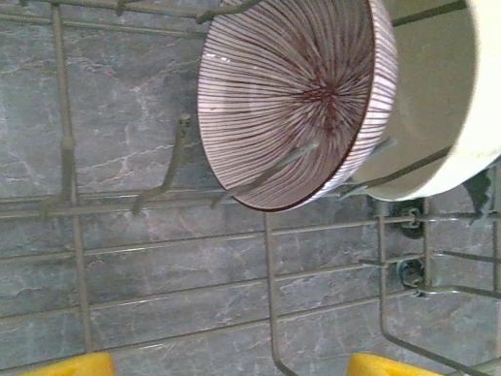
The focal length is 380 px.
Q: Are the fingertips left or right of the cream bowl near <444, 97> from this viewpoint?
A: left
Q: Which side of the striped bowl near <294, 97> are the gripper jaws on in the image, right or left?
A: left
Q: Does a forward move of 29 centimeters leave the gripper's fingertips short of the cream bowl near <444, 97>?
A: no
